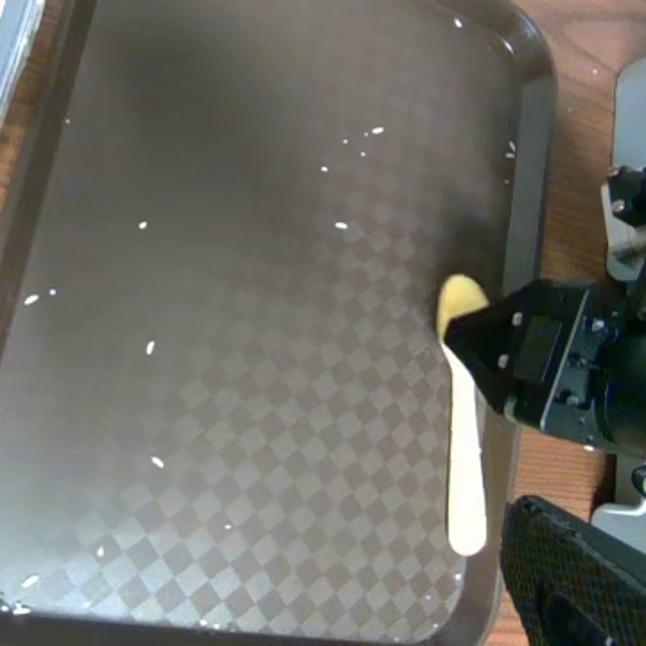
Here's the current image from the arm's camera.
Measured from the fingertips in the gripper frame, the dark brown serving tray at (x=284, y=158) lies 0.025 meters right, 0.013 meters up and 0.258 meters forward.
